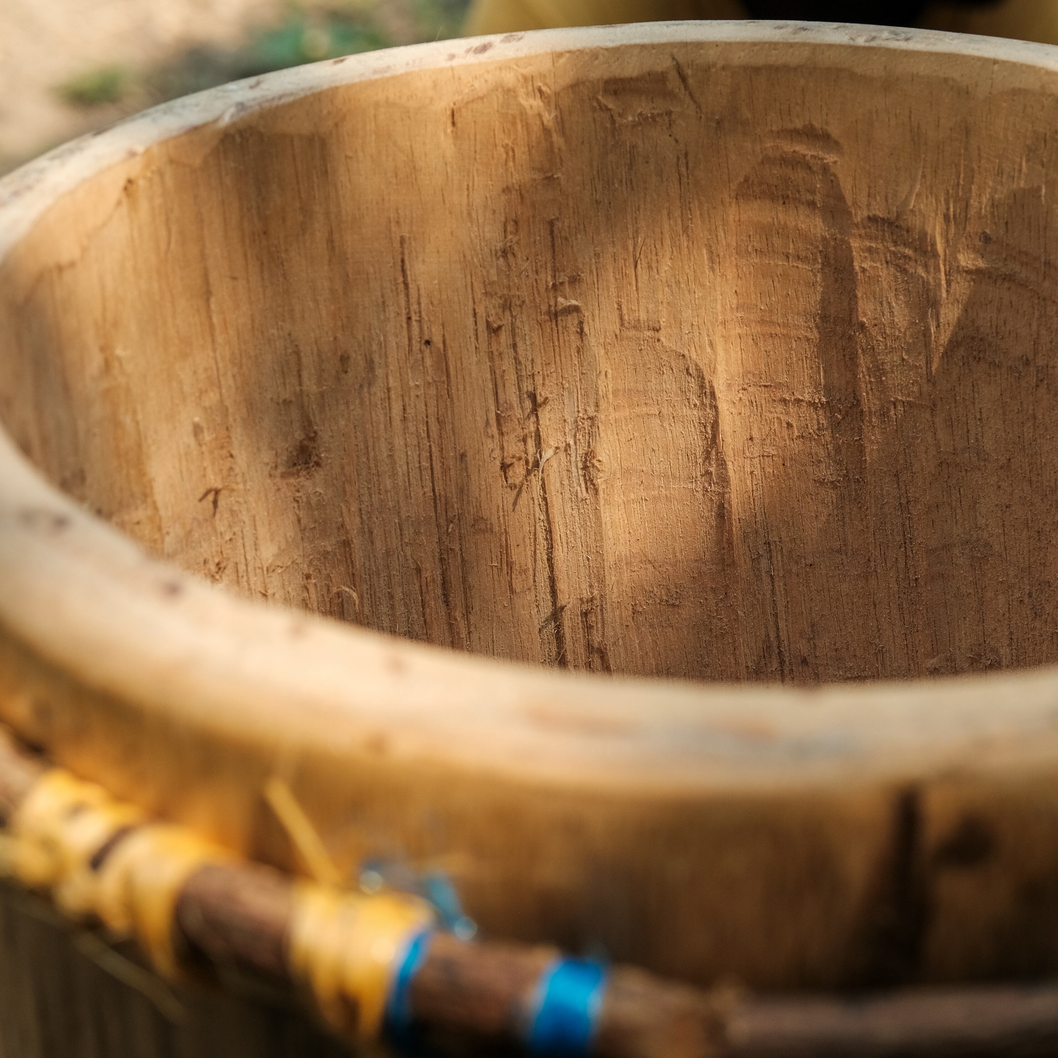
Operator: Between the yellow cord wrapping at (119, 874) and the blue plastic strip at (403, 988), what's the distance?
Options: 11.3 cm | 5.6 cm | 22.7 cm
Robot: 5.6 cm
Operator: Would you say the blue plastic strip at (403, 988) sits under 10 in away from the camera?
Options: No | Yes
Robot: No
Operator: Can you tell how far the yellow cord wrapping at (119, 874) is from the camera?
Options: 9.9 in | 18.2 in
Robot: 18.2 in
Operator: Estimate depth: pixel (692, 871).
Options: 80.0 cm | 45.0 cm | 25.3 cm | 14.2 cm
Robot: 45.0 cm
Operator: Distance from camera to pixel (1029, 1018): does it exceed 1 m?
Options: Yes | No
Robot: No
